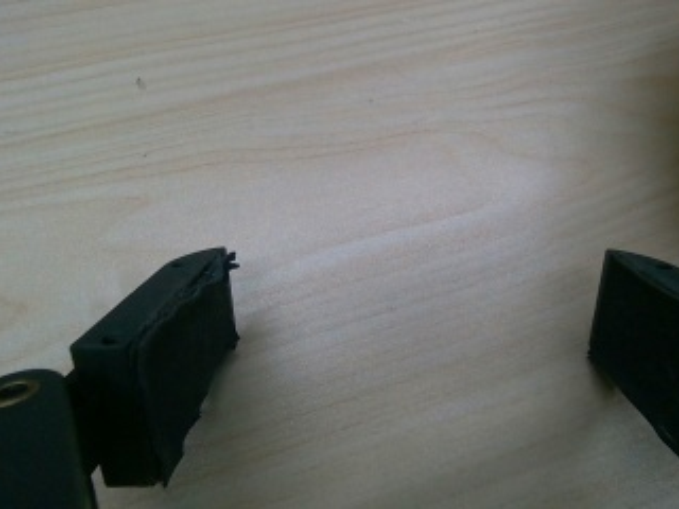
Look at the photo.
The camera's distance to the spot at pixel 98,79 comes out to 0.149 meters.
Seen from the camera, the spot at pixel 493,404 lies at a depth of 0.095 meters.
Seen from the camera, of the spot at pixel 535,281 and the spot at pixel 213,300 the further one is the spot at pixel 535,281.
